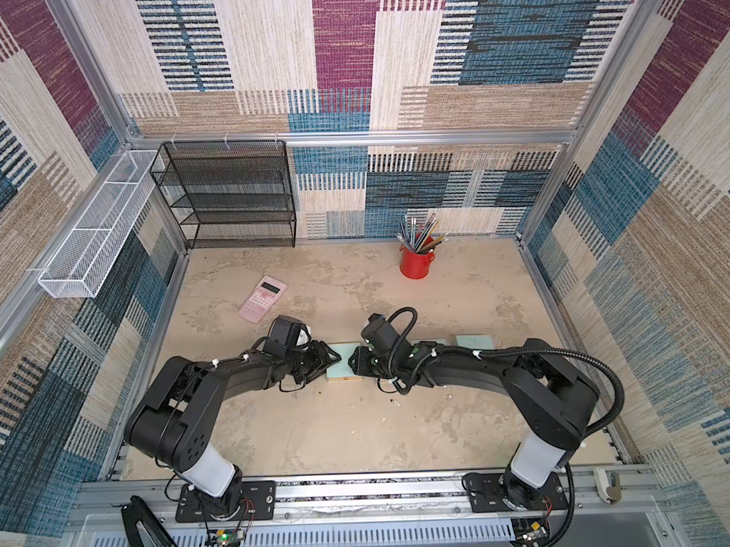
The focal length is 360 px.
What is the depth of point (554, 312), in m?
1.099
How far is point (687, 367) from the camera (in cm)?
68.6
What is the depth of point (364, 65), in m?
0.829
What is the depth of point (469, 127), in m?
0.962
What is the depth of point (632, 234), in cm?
80.6
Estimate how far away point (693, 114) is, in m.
0.659
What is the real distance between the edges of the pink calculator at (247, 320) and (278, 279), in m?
0.157
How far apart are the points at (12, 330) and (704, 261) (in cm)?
120.3
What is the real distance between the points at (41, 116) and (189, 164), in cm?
37.9
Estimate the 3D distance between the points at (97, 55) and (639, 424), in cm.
148.0
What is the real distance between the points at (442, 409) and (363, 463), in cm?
23.1
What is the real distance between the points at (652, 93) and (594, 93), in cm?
15.0
